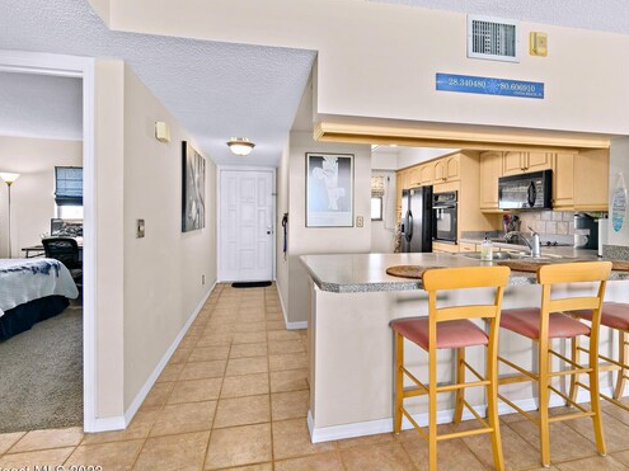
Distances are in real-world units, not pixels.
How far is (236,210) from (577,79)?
5.24m

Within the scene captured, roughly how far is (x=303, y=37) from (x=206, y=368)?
2491 mm

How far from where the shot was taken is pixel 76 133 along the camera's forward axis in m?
5.23

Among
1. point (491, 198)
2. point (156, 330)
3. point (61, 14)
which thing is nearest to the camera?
point (61, 14)

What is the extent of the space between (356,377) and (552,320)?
1.11 metres

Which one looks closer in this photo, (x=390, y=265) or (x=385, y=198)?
(x=390, y=265)

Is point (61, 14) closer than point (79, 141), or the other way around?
point (61, 14)

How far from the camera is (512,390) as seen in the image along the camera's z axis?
2.22m

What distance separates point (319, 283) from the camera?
179 cm

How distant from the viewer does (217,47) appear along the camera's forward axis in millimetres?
1961

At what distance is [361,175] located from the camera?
3.86 metres

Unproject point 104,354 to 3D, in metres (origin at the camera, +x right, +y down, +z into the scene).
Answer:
(-1.19, 0.68, 2.25)

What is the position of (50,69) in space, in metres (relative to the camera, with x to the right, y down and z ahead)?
(-1.46, -0.93, 2.16)

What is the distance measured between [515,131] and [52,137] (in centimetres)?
612

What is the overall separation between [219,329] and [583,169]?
12.4 ft

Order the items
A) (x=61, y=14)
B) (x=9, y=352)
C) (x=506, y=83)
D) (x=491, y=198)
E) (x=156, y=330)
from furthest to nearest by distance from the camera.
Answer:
(x=491, y=198) → (x=9, y=352) → (x=156, y=330) → (x=506, y=83) → (x=61, y=14)

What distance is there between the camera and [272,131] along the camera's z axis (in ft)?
12.4

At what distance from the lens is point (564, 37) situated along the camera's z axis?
7.13 ft

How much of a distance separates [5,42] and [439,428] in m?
3.15

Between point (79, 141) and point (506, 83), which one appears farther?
point (79, 141)

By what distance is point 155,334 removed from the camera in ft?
9.40

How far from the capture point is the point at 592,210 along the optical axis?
9.41 ft

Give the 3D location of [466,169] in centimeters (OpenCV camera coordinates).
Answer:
(197, -85, 450)
